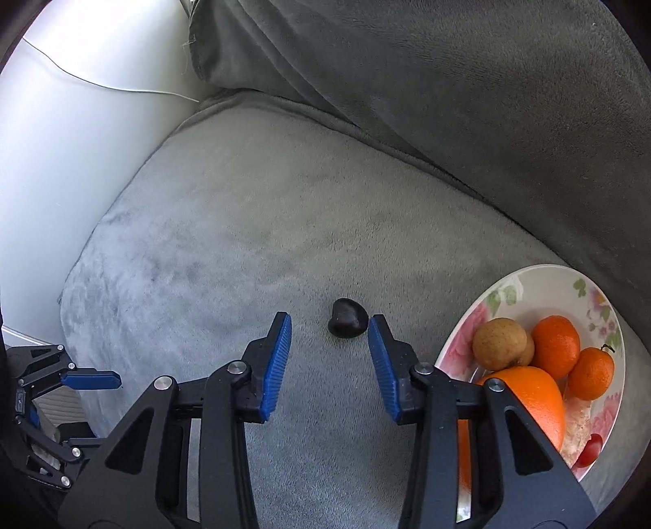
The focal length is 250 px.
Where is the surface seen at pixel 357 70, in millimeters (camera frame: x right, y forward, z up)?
(23, 150, 140)

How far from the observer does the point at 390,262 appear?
0.167m

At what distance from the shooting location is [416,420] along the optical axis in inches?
2.48

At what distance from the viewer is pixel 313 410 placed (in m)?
0.136

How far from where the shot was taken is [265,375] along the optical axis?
0.249ft

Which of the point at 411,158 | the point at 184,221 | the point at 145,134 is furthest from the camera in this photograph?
the point at 145,134

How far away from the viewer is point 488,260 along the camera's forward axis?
15.3cm

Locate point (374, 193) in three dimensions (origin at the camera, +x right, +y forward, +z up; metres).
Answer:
(0.037, 0.192, 0.050)

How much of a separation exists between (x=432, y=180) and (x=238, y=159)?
0.193 metres

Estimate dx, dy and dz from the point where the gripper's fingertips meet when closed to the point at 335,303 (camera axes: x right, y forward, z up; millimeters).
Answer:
(4, 20, 9)

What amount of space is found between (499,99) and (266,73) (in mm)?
245

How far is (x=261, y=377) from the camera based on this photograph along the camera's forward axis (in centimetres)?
7.5

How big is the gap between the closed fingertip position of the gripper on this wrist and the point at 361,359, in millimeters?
37

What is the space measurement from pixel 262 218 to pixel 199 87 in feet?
0.963

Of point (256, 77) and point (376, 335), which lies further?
point (256, 77)

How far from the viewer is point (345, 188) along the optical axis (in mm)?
199

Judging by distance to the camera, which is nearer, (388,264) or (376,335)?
(376,335)

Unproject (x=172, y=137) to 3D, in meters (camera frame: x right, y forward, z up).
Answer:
(-0.240, 0.301, 0.184)

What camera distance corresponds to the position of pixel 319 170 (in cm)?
21.2

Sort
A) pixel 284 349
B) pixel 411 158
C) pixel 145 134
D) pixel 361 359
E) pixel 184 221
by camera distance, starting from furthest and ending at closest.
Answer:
pixel 145 134
pixel 184 221
pixel 411 158
pixel 361 359
pixel 284 349

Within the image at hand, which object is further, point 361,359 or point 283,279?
point 283,279

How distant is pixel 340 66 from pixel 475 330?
0.206 meters

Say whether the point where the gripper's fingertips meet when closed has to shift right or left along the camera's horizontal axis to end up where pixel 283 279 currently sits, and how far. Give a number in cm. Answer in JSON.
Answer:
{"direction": "left", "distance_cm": 3.2}

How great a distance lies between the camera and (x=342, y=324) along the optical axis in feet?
0.465

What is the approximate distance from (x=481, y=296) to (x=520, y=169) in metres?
0.089

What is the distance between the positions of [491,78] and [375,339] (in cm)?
14.2

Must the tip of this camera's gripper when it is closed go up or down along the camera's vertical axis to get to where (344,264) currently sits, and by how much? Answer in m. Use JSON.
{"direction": "up", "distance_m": 0.031}
